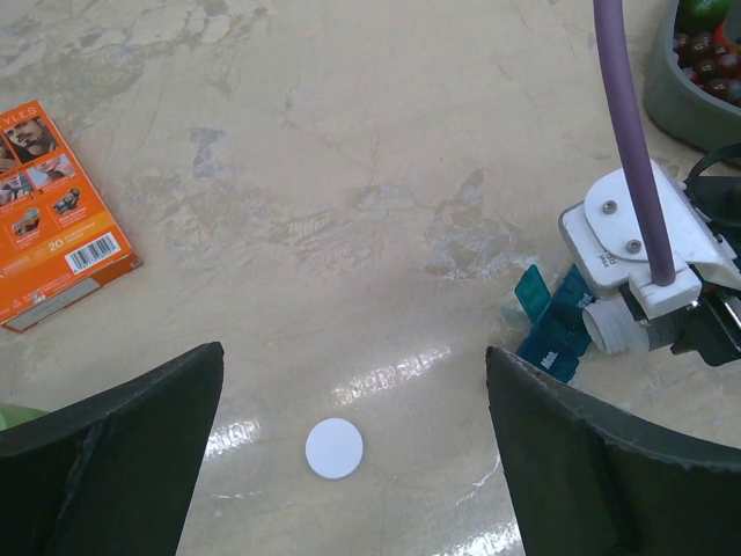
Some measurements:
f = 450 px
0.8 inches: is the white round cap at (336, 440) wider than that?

yes

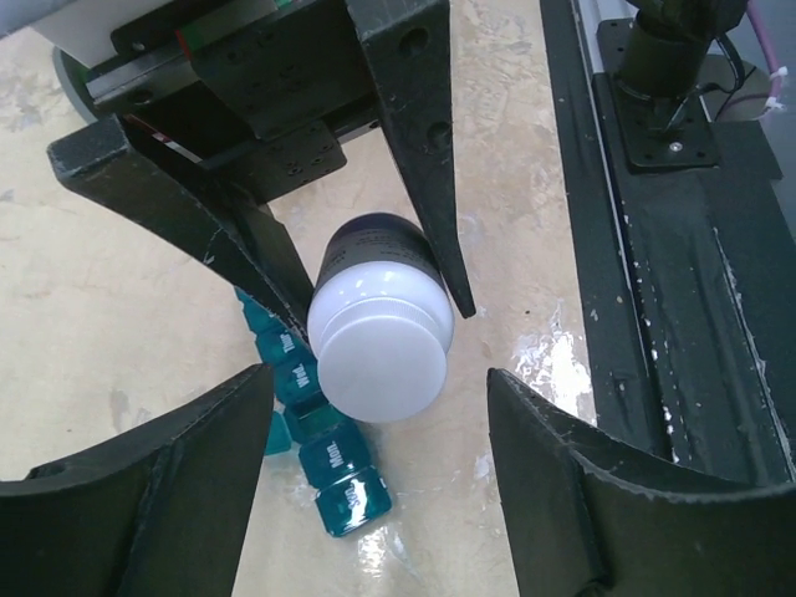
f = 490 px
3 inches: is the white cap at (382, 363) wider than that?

no

